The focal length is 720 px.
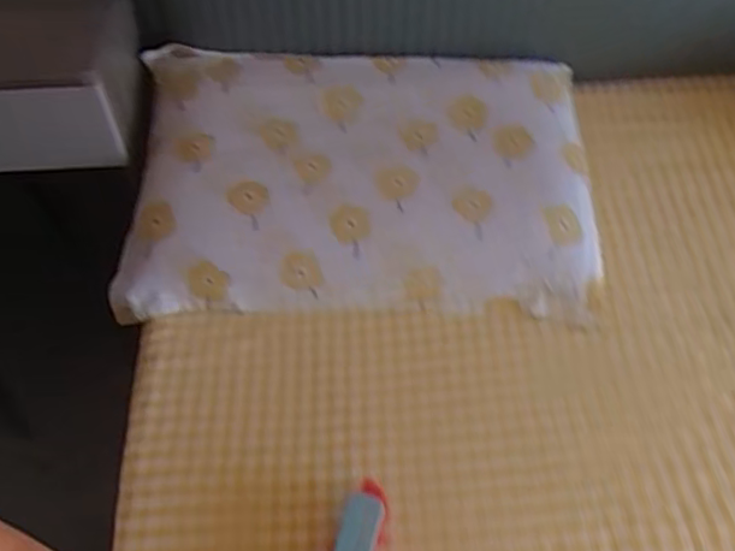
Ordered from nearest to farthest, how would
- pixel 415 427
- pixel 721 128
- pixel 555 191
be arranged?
1. pixel 415 427
2. pixel 555 191
3. pixel 721 128

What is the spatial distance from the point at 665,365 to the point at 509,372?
7.85 inches

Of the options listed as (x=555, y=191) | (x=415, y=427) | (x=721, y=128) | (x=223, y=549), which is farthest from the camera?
(x=721, y=128)

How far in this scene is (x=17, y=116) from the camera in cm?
93.6

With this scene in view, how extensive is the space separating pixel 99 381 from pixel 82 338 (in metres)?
0.083

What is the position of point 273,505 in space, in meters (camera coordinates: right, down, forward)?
(-0.109, 0.267, 0.836)

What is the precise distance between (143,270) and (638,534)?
0.674 metres

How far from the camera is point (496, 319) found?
97.4cm

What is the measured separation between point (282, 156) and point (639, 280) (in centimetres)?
51.7

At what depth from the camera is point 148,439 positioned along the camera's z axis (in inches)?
34.12

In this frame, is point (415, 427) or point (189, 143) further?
point (189, 143)

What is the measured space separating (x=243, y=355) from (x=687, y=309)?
0.592m

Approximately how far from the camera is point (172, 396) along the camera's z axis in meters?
0.903

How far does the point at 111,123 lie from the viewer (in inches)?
37.68

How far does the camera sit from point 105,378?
4.029 ft

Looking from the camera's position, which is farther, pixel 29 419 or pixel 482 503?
pixel 29 419

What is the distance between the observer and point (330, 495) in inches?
32.83

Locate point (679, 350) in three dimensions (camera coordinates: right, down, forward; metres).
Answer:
(0.400, 0.097, 0.947)

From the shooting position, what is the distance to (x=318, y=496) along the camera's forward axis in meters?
0.835

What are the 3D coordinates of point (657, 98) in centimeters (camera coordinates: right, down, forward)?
(47.4, -29.1, 120.5)

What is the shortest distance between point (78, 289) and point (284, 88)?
1.557ft

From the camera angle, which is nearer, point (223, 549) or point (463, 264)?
point (223, 549)

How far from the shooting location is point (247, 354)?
0.948 m
